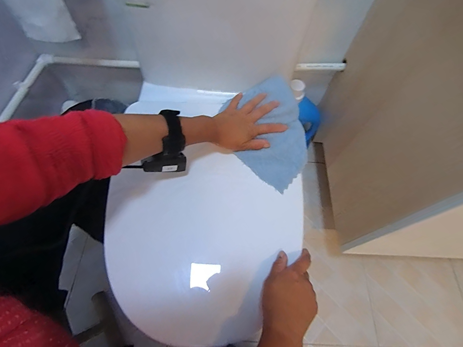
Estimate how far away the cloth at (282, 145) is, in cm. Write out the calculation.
Opposite edges: (255, 85), (282, 193)
Real span: about 21.4 cm
Apparent span = sqrt((282 - 255)^2 + (193 - 85)^2) = 111 px
Focal length: about 250 px
Distance = focal length * real span / apparent span = 250 * 21.4 / 111 = 48.2 cm
